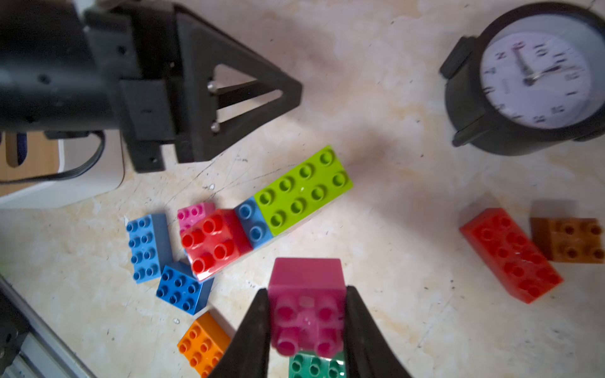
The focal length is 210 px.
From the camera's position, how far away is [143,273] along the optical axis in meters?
0.22

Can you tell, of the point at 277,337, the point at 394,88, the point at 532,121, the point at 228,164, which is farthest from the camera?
the point at 228,164

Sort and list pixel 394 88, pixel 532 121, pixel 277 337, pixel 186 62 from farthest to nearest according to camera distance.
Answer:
pixel 394 88
pixel 532 121
pixel 186 62
pixel 277 337

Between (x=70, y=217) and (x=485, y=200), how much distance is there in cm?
47.4

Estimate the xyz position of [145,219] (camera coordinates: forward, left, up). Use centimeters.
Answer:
(22.9, 17.1, -3.3)

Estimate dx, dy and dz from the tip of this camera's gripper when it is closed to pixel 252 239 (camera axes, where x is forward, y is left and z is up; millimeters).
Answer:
(47, 35, 17)

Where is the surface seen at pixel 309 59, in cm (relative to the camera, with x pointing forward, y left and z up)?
(23.8, -0.7, 13.2)

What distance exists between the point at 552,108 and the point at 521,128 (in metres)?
0.04

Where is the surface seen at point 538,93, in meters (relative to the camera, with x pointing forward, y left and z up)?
(0.170, -0.188, 0.069)

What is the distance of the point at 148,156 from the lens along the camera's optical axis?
109mm

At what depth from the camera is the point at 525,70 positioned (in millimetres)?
173

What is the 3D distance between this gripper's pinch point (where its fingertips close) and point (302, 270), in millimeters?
17

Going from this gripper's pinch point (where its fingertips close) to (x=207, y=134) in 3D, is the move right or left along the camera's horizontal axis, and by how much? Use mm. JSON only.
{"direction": "left", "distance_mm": 57}

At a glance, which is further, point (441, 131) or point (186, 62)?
point (441, 131)

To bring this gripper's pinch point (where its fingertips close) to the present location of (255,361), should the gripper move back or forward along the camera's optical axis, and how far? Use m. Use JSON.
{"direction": "back", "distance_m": 0.037}

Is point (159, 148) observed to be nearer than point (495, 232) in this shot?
Yes

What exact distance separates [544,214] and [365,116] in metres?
0.17

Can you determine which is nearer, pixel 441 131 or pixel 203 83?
pixel 203 83

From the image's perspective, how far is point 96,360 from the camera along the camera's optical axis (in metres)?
0.25

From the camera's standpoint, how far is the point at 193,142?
0.12 meters

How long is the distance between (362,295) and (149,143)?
0.20m

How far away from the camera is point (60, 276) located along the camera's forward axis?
0.27 metres

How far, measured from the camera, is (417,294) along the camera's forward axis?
194 mm

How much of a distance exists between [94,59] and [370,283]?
236 mm

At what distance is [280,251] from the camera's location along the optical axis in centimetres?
22.1

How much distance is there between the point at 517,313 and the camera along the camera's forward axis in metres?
0.18

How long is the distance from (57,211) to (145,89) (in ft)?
1.06
